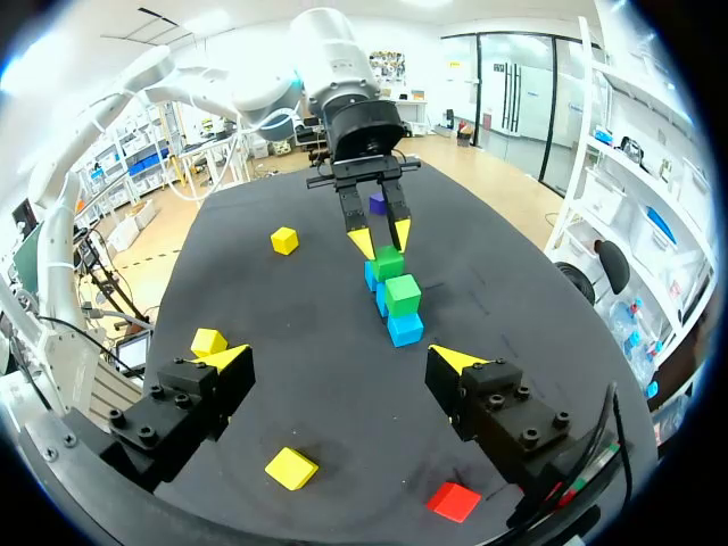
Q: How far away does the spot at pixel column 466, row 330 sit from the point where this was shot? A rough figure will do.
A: 10 inches
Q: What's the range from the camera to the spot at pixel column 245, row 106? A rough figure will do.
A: 9 inches
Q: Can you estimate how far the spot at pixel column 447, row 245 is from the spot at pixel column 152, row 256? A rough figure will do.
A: 91 inches
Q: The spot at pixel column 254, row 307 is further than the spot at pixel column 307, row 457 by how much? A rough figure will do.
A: 5 inches
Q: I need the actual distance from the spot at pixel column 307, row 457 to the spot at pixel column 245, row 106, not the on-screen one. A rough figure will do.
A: 16 inches
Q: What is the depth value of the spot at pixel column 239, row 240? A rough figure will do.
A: 17 inches
